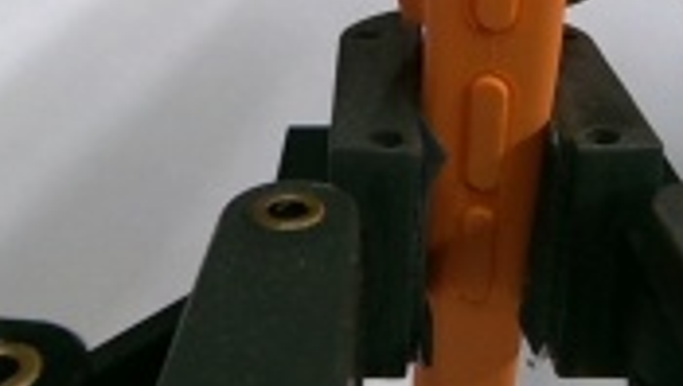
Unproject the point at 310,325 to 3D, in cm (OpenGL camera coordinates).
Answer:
(-0.2, -0.9, -6.2)

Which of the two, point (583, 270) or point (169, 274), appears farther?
point (169, 274)

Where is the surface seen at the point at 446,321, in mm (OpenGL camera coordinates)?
(12, -14, -97)

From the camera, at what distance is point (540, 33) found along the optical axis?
0.259 feet

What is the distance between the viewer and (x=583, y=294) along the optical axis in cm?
8.1

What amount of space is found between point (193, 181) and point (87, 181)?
3.2cm

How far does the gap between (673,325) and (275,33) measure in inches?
11.20

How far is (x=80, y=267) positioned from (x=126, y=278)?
1.3 centimetres

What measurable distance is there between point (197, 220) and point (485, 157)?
0.19 metres

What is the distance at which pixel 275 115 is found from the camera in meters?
0.31

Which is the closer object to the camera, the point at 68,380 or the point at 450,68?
the point at 68,380

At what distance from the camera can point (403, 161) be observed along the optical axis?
0.08 m

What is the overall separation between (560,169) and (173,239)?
0.629ft

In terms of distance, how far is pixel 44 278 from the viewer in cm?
23.5

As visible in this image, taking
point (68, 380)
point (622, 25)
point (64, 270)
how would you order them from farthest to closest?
point (622, 25) → point (64, 270) → point (68, 380)

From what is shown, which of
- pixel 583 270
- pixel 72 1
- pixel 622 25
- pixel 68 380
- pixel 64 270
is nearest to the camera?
pixel 68 380

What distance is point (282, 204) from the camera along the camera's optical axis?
0.250ft

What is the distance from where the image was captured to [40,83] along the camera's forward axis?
0.27 m

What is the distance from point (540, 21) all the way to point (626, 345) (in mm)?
32

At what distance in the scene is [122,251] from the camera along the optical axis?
249mm

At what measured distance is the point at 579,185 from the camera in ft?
0.26

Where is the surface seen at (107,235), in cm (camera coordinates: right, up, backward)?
(-6.6, -1.1, -25.0)
